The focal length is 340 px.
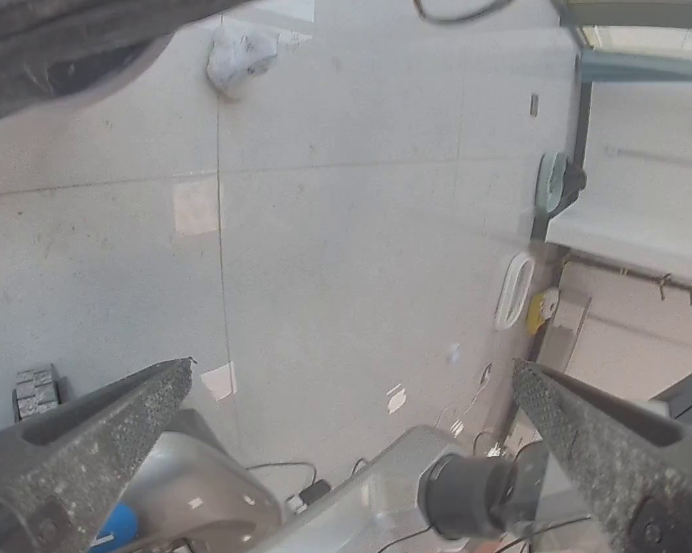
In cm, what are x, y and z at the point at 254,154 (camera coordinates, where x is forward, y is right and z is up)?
(54.0, -15.6, 20.3)

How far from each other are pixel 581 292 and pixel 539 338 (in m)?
0.624

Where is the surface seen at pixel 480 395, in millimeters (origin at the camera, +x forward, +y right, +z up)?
(2340, 945, -873)

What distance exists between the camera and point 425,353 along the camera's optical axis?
132.7 cm

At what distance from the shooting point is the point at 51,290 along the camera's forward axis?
1.276 ft

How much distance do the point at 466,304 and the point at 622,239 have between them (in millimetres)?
1199

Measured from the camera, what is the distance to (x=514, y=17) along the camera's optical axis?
3.392 ft

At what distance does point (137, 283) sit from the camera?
481 mm

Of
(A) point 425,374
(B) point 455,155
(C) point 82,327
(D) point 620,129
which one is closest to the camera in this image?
(C) point 82,327

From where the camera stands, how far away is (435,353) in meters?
1.419

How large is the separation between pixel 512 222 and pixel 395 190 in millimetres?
1073

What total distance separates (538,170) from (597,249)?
0.624m

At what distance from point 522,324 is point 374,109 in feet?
8.364

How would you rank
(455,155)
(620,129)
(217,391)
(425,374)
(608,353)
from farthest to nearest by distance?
(608,353), (620,129), (425,374), (455,155), (217,391)

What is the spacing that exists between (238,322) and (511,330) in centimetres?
224.0

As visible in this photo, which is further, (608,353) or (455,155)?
(608,353)

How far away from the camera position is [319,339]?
2.761ft

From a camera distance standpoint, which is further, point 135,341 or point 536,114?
point 536,114

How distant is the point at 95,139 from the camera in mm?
361

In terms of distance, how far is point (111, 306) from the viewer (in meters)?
0.462

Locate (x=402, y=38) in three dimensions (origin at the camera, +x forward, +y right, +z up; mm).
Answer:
(669, 140, 555)

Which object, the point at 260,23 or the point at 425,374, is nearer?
the point at 260,23

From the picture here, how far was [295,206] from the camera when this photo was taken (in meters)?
0.645
